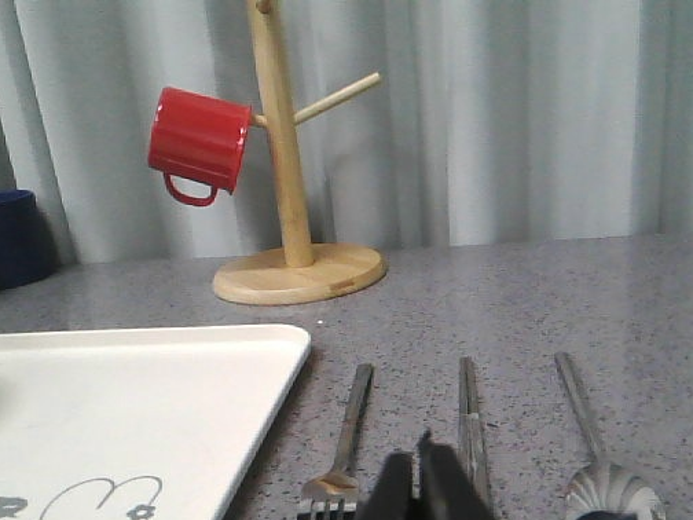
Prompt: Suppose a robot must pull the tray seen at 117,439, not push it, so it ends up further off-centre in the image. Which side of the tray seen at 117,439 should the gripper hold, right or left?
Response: left

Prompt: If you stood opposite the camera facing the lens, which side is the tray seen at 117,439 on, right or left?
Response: right

